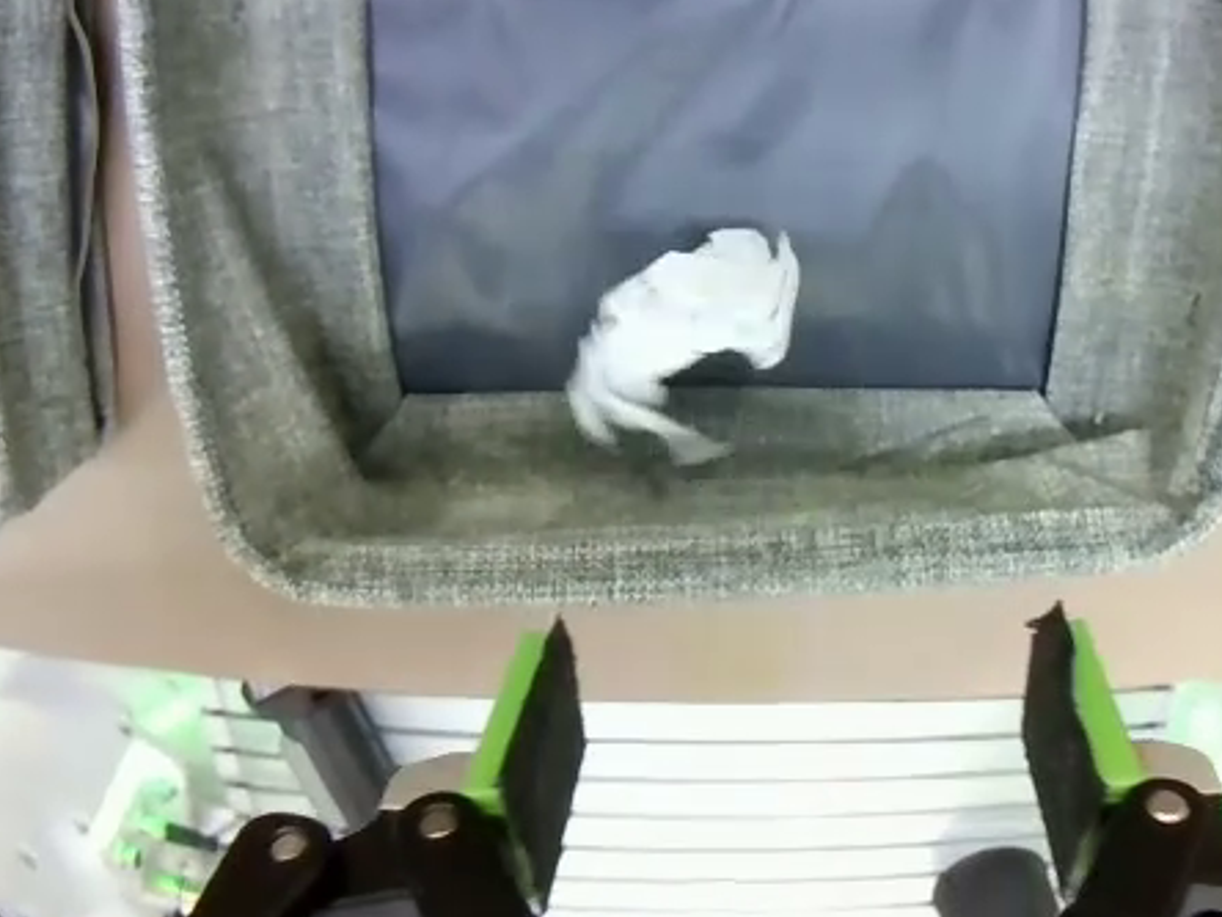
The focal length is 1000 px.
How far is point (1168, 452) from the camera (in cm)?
28.6
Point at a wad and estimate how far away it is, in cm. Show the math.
Location: (683, 340)
Edges: (640, 431), (742, 227)
Size in the image = √((742 − 640)² + (431 − 227)²) = 228 px
Real size ≈ 7.1 cm
Depth = focal length × real size ÷ size in the image = 1000 × 7.1 ÷ 228 = 31.1 cm
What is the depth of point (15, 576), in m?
0.328
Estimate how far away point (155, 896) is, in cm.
50.4
